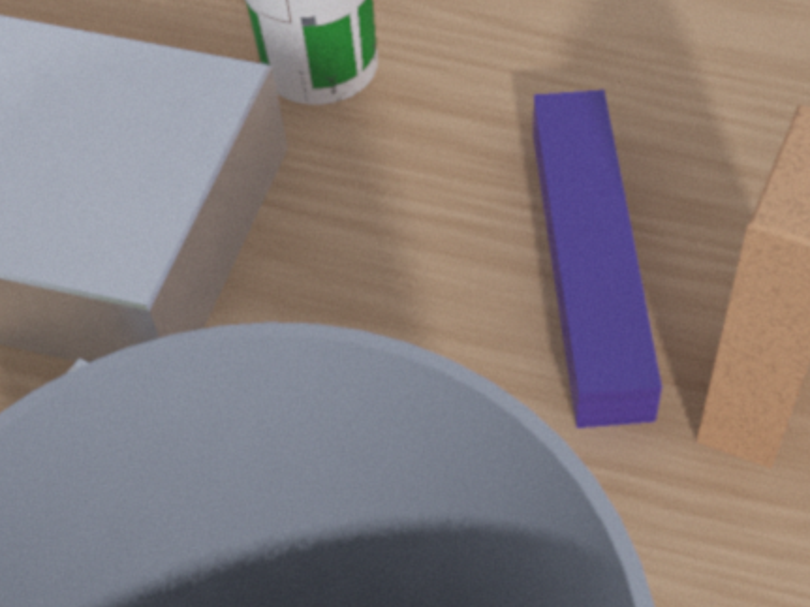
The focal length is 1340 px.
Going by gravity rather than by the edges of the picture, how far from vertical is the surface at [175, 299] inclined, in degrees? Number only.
0
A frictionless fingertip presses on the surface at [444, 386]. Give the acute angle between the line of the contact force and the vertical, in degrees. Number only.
89
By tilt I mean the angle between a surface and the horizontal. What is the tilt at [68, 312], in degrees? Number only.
90
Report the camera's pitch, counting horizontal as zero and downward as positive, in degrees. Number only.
54
